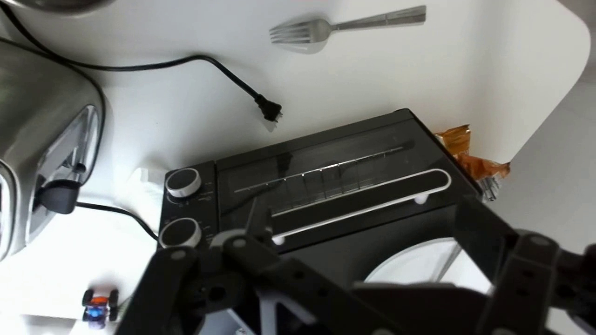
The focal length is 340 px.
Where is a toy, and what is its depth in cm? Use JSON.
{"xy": [100, 305], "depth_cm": 57.4}
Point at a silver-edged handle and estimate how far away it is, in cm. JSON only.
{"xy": [412, 15], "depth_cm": 45.8}
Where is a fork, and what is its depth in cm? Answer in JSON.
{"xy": [311, 31], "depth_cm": 44.0}
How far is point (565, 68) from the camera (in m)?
0.561
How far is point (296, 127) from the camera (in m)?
0.515
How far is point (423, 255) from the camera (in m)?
0.360
